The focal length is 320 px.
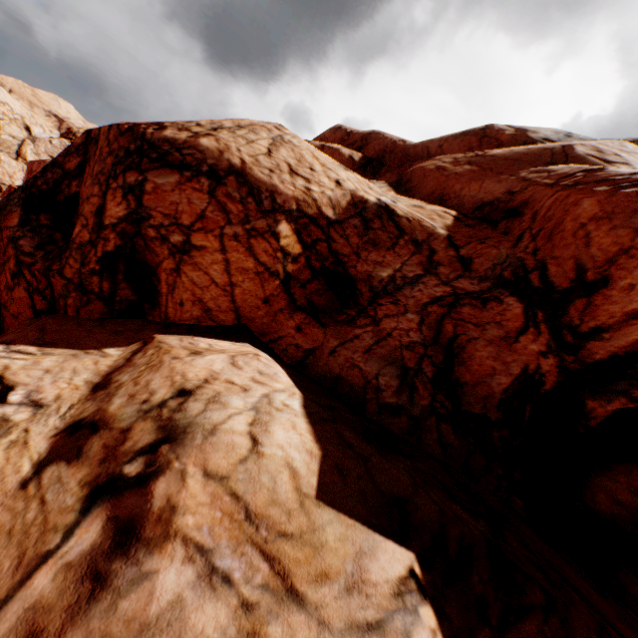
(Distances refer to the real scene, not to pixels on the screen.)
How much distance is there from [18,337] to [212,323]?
13.7 feet

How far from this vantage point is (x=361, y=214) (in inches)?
369

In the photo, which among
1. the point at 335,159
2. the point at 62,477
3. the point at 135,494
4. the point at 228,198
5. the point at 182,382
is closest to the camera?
the point at 135,494

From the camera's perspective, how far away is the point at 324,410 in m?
5.68

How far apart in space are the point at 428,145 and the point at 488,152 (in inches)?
227

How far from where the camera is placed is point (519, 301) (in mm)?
8070

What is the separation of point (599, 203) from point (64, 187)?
15385mm

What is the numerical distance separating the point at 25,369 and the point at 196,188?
552 cm

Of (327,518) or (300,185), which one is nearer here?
(327,518)

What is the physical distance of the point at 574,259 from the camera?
741 centimetres

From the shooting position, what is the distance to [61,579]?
3193 millimetres

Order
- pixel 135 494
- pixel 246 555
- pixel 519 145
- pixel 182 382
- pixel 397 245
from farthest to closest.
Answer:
pixel 519 145
pixel 397 245
pixel 182 382
pixel 135 494
pixel 246 555

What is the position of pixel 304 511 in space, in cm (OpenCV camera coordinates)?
(-18, 242, 400)

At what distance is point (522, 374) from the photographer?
761cm

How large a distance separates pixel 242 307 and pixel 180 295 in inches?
65.6

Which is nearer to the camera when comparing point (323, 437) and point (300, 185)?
point (323, 437)

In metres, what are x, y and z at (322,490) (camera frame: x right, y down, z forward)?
(0.05, 2.29, 4.25)

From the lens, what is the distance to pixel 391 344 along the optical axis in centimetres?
823

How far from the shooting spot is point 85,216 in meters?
8.69

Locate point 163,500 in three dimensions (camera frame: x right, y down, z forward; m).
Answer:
(-1.83, 2.14, 3.76)

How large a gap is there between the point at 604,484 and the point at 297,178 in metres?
11.1

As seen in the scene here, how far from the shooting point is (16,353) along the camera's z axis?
6586mm

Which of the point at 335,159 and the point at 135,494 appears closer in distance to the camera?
the point at 135,494
